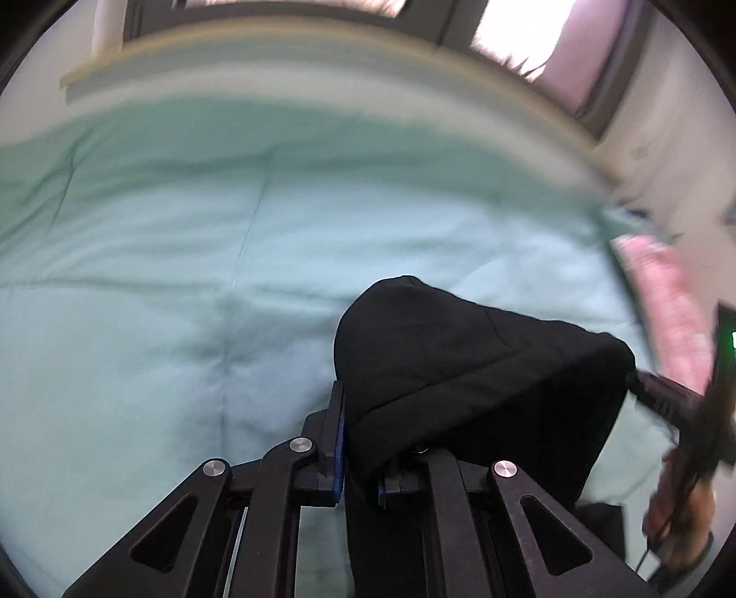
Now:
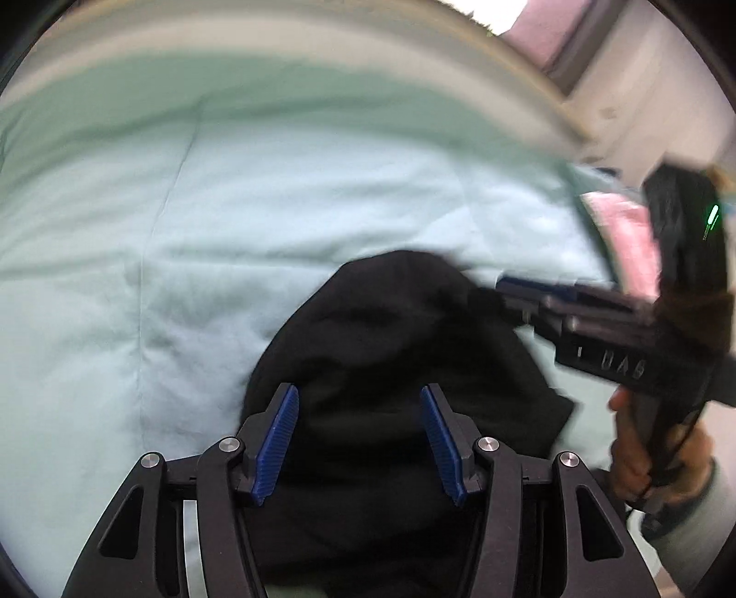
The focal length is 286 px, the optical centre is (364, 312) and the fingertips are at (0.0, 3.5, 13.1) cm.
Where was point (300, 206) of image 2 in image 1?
[360, 258]
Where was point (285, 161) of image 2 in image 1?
[347, 215]
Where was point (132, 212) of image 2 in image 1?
[217, 249]
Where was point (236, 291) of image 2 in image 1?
[310, 326]
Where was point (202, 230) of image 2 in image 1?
[280, 273]
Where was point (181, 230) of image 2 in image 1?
[262, 271]
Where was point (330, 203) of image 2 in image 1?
[385, 255]
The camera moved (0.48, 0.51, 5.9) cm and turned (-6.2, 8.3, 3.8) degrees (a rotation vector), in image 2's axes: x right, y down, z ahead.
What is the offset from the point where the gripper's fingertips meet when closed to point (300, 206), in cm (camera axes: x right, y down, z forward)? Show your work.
In image 1: (360, 258)
Lens distortion: too large to triangulate
Depth by eye ~ 23.9 cm
Right of the camera ~ -5.7 cm
Down from the camera ~ -9.4 cm
Offset = (right, down, depth) - fingertips = (-5.7, -9.4, 23.9) - (0.0, 3.5, 13.1) = (-5.7, -12.9, 10.8) cm
Between the fingers? no
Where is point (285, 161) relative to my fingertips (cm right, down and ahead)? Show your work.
In image 1: (347, 215)
Lens distortion: too large to triangulate
Depth by eye ~ 25.7 cm
Right of the camera ~ -8.1 cm
Down from the camera ~ -15.6 cm
Offset = (right, down, depth) - fingertips = (-8.1, -15.6, 25.7) - (0.0, 3.5, 13.1) = (-8.1, -19.1, 12.6) cm
Between the fingers? no
